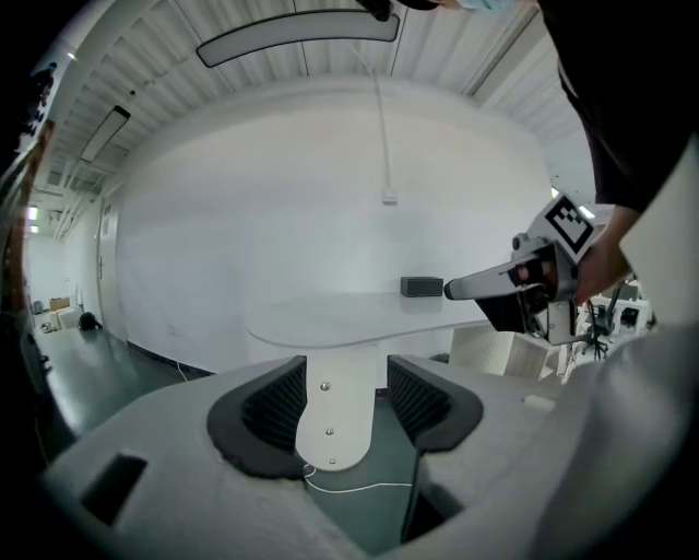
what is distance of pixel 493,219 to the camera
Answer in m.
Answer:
0.964 m
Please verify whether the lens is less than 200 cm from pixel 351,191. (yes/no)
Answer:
yes
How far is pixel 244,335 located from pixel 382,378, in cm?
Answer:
100.4 cm
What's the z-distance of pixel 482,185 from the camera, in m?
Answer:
0.946 m
